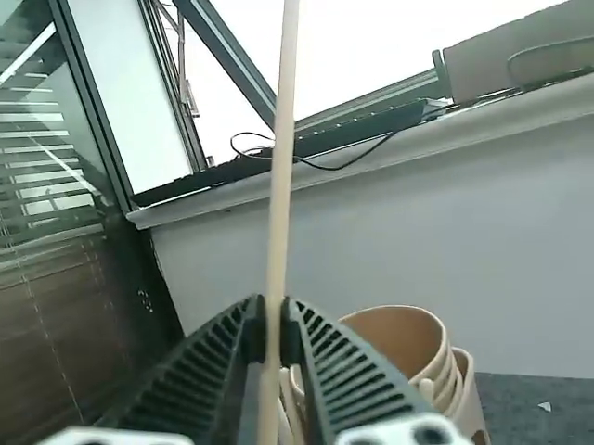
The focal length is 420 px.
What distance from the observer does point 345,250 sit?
1.651 feet

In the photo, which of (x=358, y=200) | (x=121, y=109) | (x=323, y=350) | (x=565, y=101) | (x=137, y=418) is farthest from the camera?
(x=121, y=109)

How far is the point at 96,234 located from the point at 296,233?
32.5 cm

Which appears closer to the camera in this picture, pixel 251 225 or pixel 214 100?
pixel 251 225

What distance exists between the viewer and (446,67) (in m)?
0.36

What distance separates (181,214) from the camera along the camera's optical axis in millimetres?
628

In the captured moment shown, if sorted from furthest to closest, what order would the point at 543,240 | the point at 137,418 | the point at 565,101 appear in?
the point at 543,240 → the point at 565,101 → the point at 137,418

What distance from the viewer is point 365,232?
478 millimetres

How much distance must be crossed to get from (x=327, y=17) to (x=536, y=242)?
539mm

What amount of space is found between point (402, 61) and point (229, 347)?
682mm

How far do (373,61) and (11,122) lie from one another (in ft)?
1.84

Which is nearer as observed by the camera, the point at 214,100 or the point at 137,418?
the point at 137,418

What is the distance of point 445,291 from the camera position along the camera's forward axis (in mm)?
445

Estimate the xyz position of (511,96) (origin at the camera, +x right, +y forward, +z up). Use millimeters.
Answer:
(160, 330, 99)

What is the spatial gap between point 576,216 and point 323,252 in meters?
0.27

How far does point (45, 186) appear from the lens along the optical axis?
60.3cm

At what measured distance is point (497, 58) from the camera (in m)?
0.34

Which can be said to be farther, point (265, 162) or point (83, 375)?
point (83, 375)

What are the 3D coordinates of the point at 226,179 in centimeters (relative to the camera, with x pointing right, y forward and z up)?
(-10.4, 54.3, 5.7)

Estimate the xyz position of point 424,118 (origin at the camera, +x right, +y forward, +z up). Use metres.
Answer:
(0.105, 0.374, 0.094)

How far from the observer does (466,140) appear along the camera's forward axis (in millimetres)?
356

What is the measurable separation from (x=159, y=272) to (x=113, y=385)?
18.6 centimetres

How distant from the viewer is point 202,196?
1.906 ft
